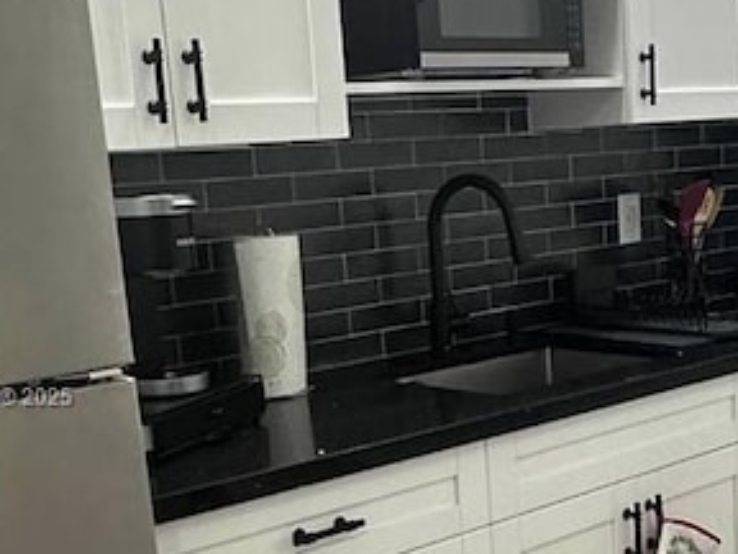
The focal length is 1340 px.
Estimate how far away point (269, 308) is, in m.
2.48
